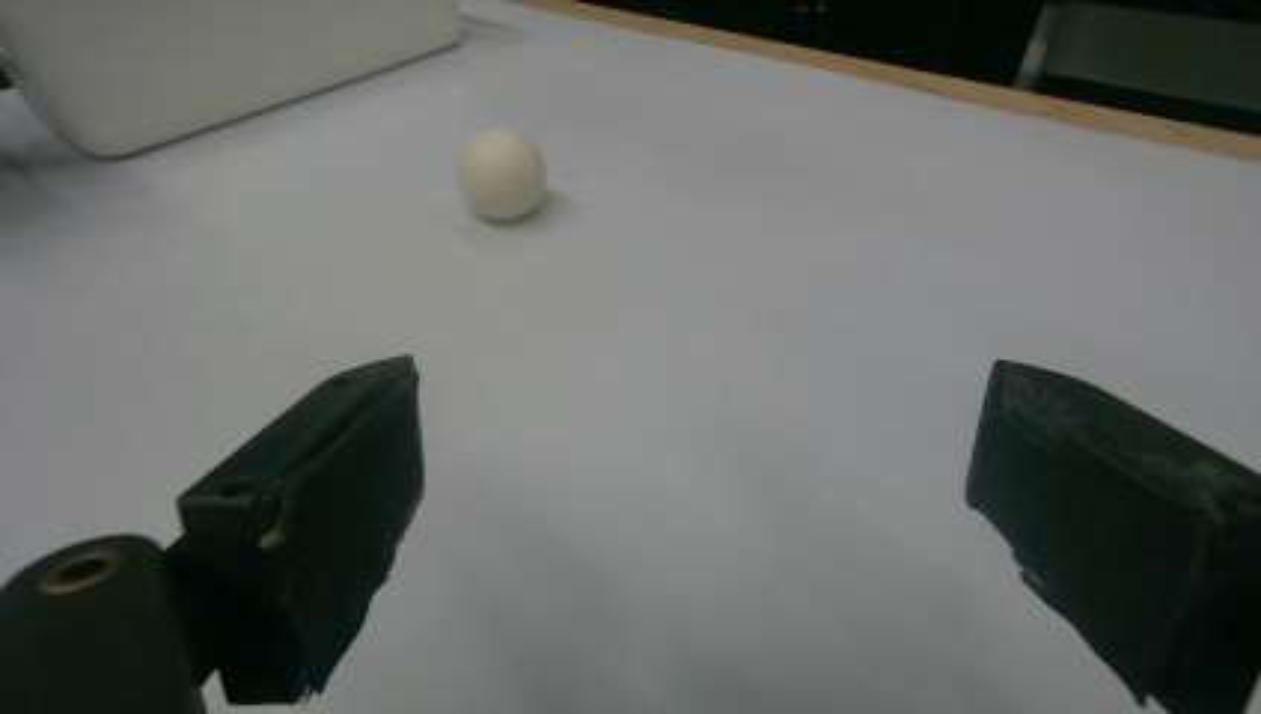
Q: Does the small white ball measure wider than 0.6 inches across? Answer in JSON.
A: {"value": true}
